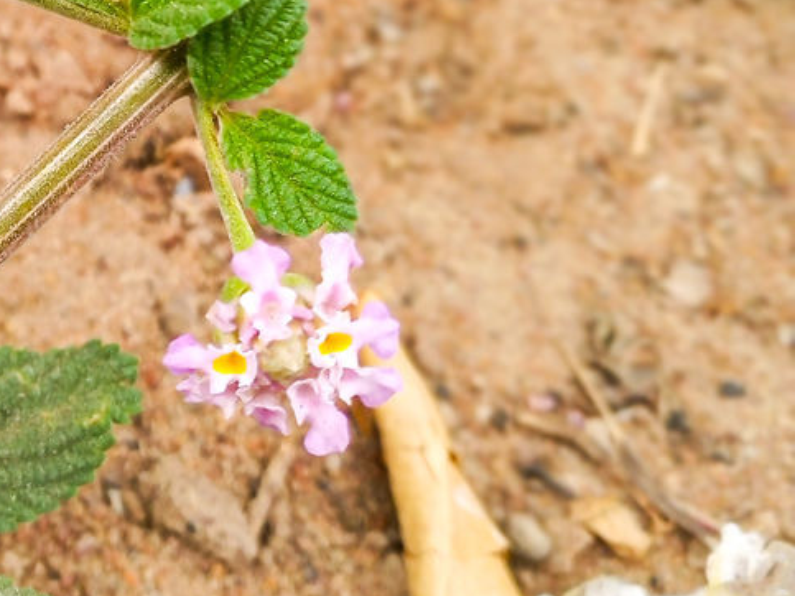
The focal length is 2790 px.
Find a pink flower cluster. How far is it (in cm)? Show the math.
Position in the image: (292, 346)
Edges: (165, 353), (397, 341)
Span in the image = sqrt((397 - 165)^2 + (353 - 341)^2) = 232 px
Actual span: about 1.3 cm
Distance = focal length * actual span / span in the image = 2790 * 1.3 / 232 = 15.6 cm
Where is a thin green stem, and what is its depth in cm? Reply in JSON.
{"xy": [223, 178], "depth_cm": 16.2}
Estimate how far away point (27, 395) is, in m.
0.171
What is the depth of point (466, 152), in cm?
20.3
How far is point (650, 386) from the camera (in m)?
0.191
